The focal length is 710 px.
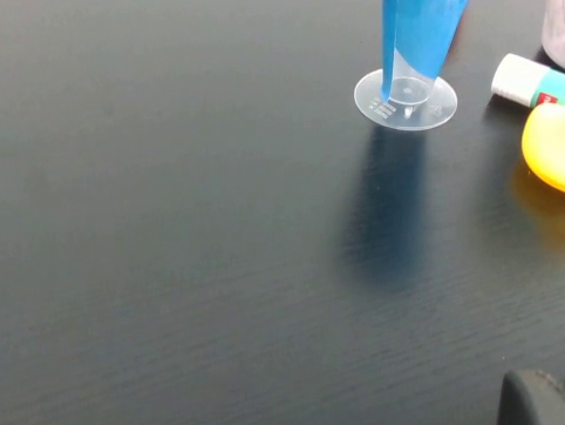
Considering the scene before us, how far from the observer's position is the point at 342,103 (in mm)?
363

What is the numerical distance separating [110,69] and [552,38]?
23.3 cm

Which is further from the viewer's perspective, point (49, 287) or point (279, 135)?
point (279, 135)

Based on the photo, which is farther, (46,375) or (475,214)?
(475,214)

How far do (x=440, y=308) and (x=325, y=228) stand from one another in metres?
0.059

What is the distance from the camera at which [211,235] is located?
0.953 ft

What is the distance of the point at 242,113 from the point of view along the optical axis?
35.4 cm

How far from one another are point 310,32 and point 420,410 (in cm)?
24.8

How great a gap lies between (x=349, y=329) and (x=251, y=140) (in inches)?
4.65

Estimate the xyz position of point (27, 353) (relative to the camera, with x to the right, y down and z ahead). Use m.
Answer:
(-0.087, 0.049, 0.245)

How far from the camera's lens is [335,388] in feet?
0.784

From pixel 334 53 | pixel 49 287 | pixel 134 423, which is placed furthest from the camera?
pixel 334 53

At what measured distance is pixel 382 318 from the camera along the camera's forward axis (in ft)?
0.857

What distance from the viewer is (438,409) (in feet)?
0.768

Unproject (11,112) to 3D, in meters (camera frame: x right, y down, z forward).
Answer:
(-0.130, -0.048, 0.347)

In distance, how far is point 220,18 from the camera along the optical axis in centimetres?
42.2

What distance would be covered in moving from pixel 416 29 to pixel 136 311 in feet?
0.565

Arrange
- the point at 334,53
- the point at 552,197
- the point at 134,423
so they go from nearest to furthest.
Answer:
the point at 134,423
the point at 552,197
the point at 334,53

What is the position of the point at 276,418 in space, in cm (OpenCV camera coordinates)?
(-0.2, 6.7, 23.0)

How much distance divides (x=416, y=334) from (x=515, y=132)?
140 millimetres

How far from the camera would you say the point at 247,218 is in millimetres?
298

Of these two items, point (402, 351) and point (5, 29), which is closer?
point (402, 351)

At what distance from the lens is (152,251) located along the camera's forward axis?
28.2 centimetres
